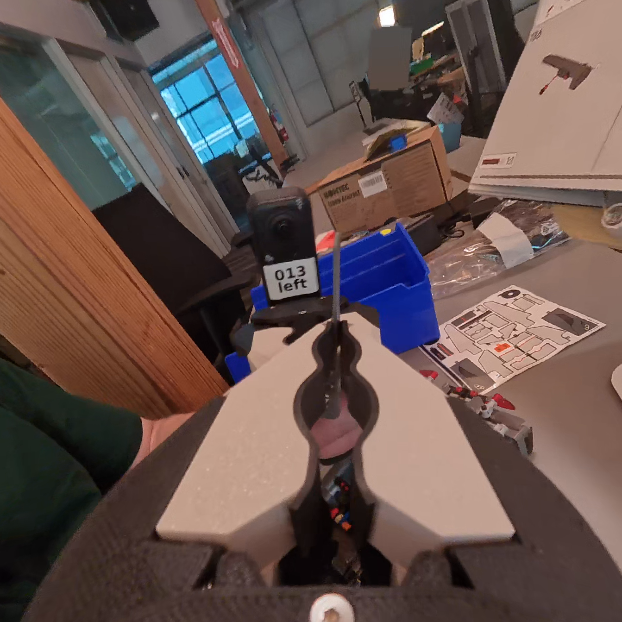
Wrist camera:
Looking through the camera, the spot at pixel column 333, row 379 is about 5.4in away.
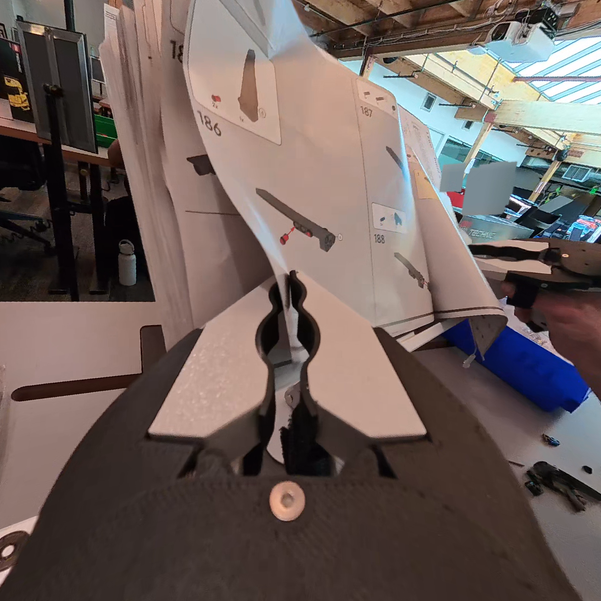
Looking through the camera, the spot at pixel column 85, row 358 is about 13.3in away.
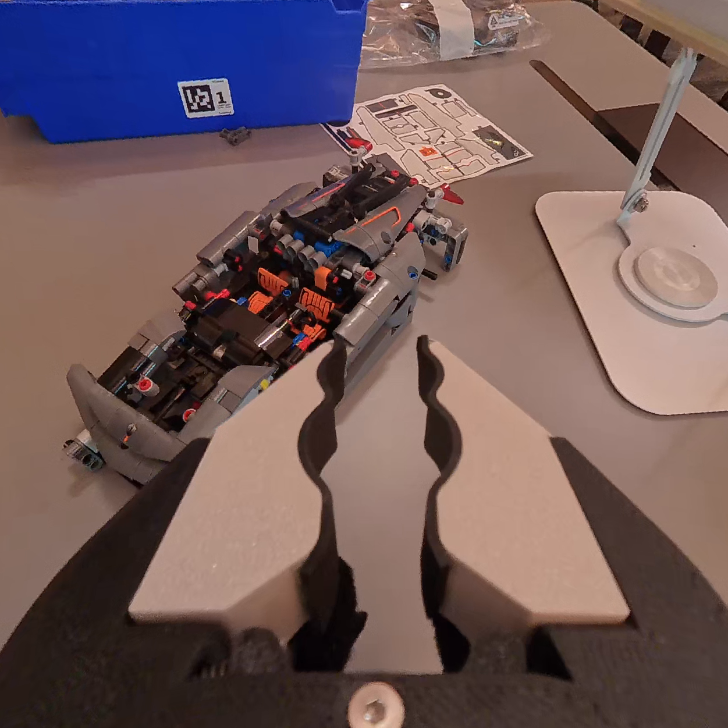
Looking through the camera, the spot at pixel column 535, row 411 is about 11.5in away.
